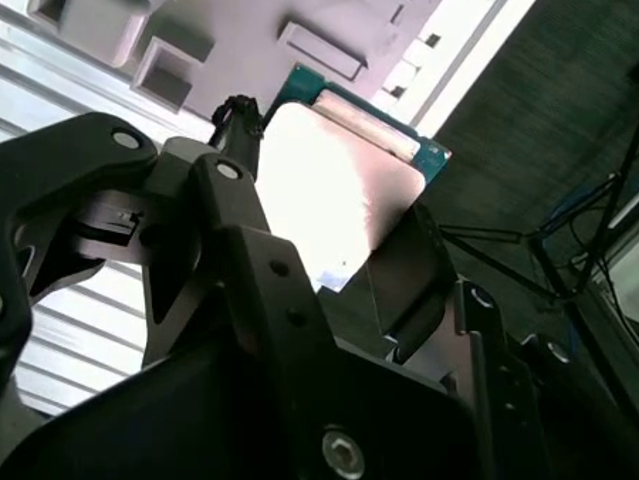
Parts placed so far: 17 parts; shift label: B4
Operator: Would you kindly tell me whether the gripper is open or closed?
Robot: Closed on an object
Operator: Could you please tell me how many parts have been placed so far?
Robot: So far, 17 parts have been placed.
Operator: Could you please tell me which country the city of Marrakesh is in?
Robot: Marrakesh is in Morocco.
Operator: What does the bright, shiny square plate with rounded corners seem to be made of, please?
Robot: It seems to be made of shiny metal.
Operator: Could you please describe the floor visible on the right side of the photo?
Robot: A dark, greenish-grey floor
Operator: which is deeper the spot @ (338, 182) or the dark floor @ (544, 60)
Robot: the dark floor
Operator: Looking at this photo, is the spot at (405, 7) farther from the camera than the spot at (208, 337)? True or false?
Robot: true
